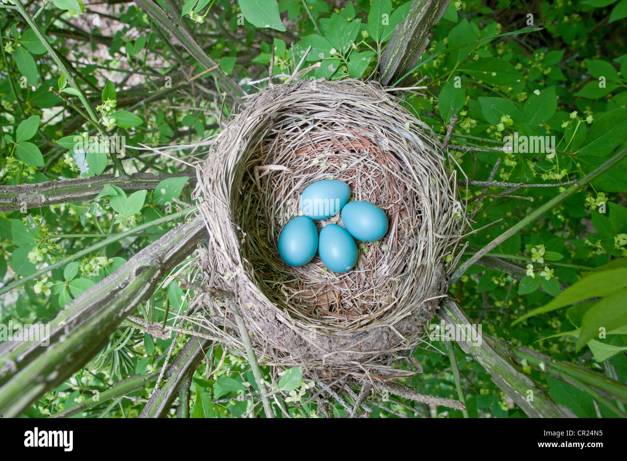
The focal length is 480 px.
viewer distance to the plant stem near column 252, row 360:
22 cm.
